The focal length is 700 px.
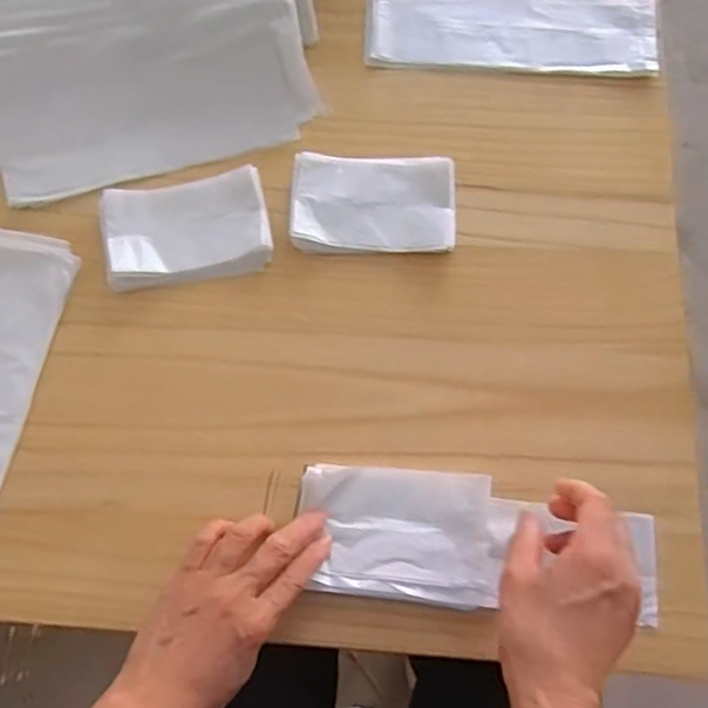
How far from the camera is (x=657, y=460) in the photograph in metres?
0.506

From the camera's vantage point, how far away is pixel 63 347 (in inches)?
20.92

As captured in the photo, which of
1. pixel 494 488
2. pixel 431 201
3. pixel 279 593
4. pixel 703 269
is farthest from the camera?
pixel 703 269

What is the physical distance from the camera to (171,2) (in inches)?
21.43

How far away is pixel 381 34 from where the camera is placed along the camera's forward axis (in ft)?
1.969

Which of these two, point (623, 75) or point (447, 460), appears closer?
point (447, 460)

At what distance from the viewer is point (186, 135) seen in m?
0.572

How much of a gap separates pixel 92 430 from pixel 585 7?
54.5 cm

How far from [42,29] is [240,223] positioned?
0.730 ft

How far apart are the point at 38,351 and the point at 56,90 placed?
211 millimetres

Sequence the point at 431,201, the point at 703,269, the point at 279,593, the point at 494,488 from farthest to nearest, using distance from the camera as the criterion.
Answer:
the point at 703,269
the point at 431,201
the point at 494,488
the point at 279,593

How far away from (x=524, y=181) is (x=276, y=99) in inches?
8.50

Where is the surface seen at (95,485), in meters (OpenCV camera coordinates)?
(-0.192, 0.097, 0.518)

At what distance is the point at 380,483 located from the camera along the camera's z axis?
1.636 ft

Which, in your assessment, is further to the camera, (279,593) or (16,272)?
(16,272)

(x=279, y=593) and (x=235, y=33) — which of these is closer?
(x=279, y=593)

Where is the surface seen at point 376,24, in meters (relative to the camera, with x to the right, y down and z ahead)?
(0.020, -0.290, 0.602)

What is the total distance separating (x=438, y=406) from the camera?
52.1 centimetres

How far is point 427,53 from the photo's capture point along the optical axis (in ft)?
1.968

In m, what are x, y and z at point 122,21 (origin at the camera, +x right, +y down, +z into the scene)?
(-0.187, -0.268, 0.546)

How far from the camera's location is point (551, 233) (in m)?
0.546

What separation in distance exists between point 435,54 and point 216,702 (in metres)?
0.523

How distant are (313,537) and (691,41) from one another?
1152 mm
